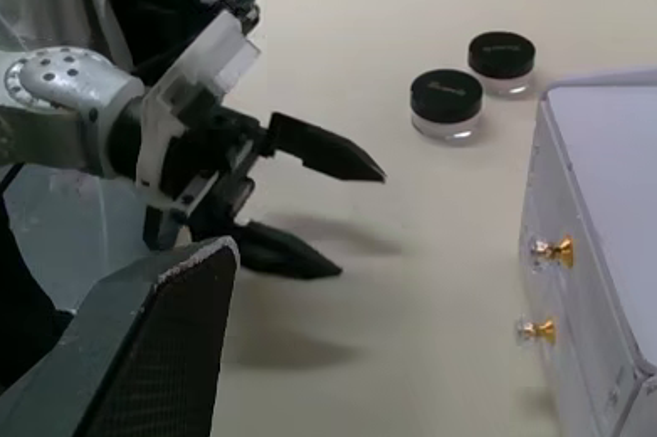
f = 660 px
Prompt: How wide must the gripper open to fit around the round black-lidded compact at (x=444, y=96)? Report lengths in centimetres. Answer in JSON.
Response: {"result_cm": 4.9}

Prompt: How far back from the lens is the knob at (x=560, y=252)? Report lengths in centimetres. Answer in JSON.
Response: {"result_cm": 27.4}

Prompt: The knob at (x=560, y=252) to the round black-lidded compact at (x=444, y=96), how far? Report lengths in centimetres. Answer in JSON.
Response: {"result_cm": 22.4}

